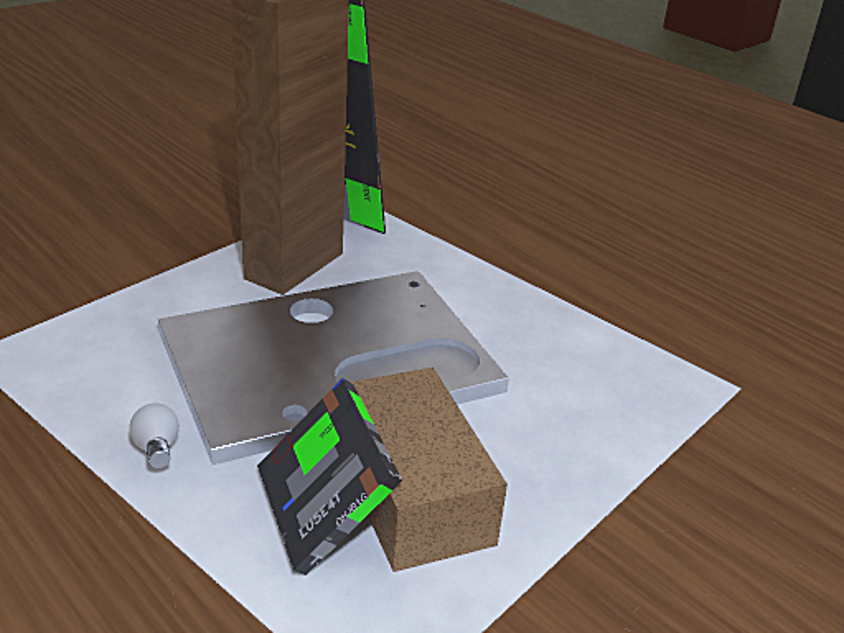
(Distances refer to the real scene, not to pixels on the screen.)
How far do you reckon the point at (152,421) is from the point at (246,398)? 7 centimetres
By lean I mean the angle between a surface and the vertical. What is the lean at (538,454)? 90°
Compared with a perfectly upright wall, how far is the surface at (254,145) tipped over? 0°
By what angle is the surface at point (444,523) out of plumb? 0°
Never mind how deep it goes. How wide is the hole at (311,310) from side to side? 3 centimetres
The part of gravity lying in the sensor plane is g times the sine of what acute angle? 56°
